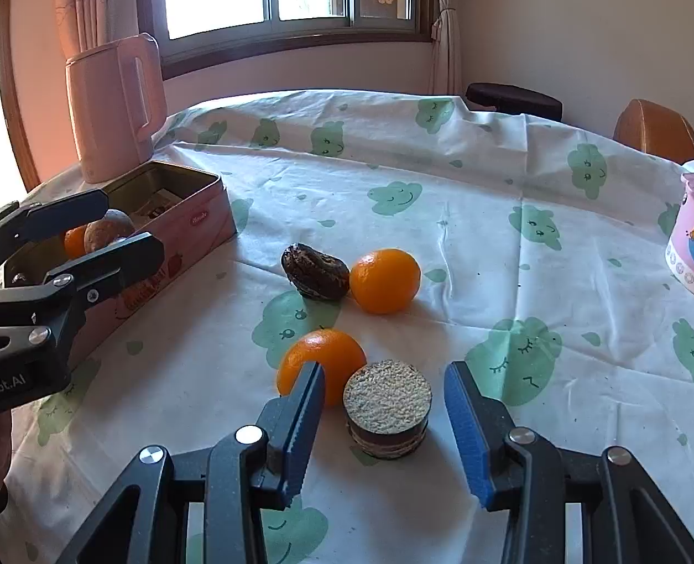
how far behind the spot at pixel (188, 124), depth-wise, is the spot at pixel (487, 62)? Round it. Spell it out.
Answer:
one hundred forty-three centimetres
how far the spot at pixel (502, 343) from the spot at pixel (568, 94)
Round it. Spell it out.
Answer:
two hundred thirty-eight centimetres
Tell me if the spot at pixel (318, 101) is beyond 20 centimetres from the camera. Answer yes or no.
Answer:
yes
